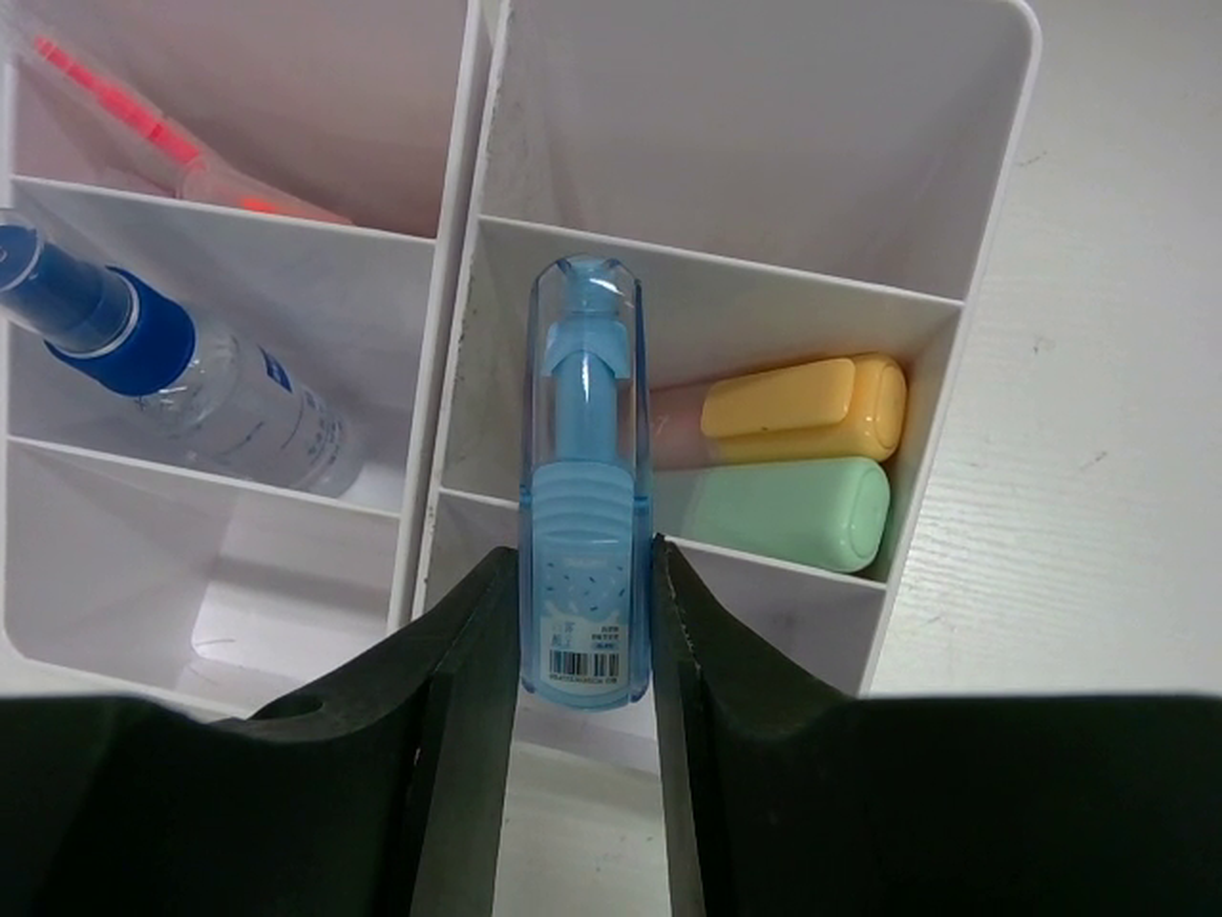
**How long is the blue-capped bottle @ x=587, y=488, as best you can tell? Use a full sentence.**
Along its longest axis, the blue-capped bottle @ x=587, y=488 measures 3.2 inches.

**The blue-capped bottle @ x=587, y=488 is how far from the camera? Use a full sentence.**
The scene depth at the blue-capped bottle @ x=587, y=488 is 5.3 inches.

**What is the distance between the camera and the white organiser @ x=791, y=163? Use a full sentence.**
Relative to the camera, the white organiser @ x=791, y=163 sits at a depth of 6.5 inches.

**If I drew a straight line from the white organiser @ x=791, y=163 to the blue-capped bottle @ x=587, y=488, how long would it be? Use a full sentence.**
The distance separating the white organiser @ x=791, y=163 and the blue-capped bottle @ x=587, y=488 is roughly 3.5 inches.

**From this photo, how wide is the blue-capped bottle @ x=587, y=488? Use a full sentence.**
The real-world width of the blue-capped bottle @ x=587, y=488 is close to 0.9 inches.

